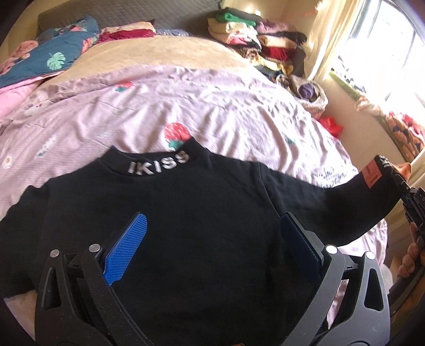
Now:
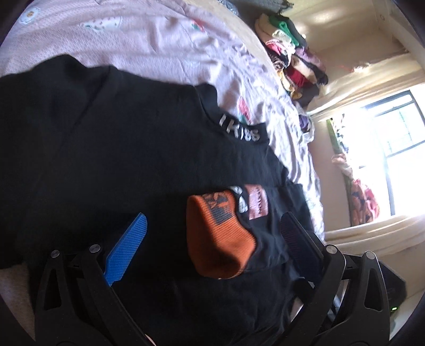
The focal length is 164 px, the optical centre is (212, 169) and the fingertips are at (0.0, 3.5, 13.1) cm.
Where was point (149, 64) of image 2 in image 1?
[77, 157]
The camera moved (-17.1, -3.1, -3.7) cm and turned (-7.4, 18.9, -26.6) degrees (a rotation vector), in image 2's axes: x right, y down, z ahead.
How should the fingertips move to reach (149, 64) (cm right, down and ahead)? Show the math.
In image 1: (77, 157)
Lens distortion: too large to triangulate
Estimated depth ≈ 15.5 cm
Right of the camera ≈ -7.4 cm
Down from the camera ≈ -12.5 cm
Offset = (right, down, depth) - fingertips = (-7.4, -12.5, 15.5) - (0.0, 3.5, 13.1) = (-7.4, -16.0, 2.4) cm
Is that point where the fingertips would close? no
